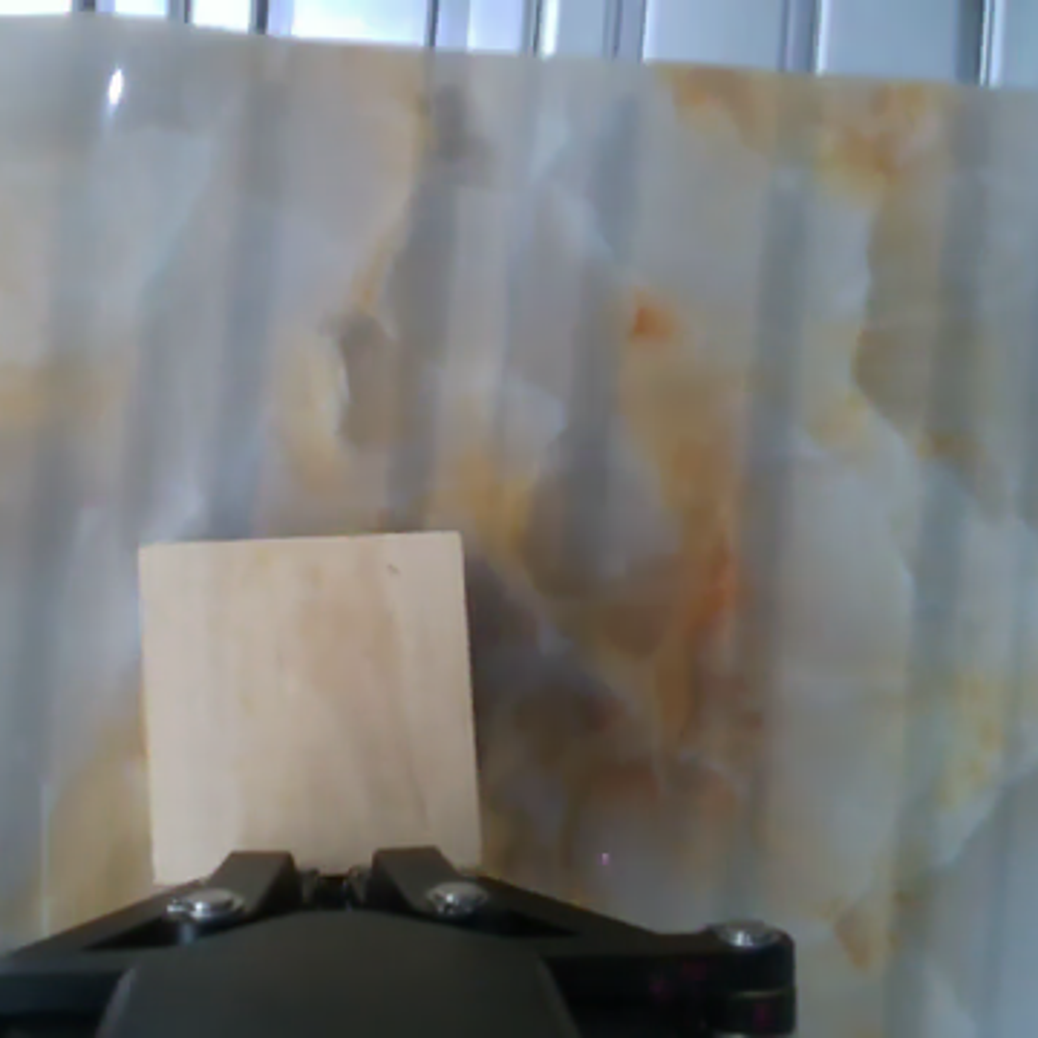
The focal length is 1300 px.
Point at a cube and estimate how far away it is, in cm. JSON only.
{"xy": [304, 702], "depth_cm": 20.0}
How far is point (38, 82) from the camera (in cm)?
29.2
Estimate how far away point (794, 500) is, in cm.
29.3
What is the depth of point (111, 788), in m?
0.289
